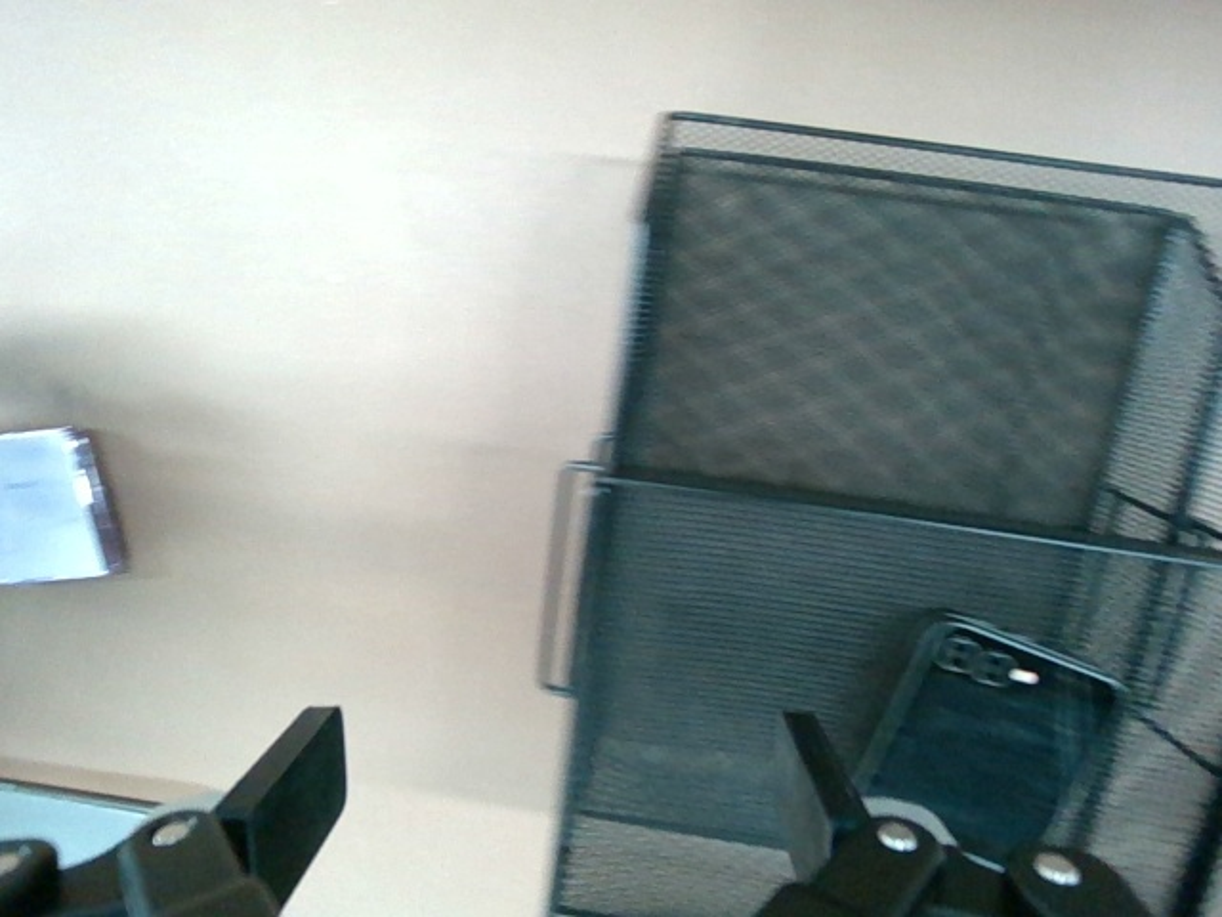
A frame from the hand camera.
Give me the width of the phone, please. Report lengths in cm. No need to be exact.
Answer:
7 cm
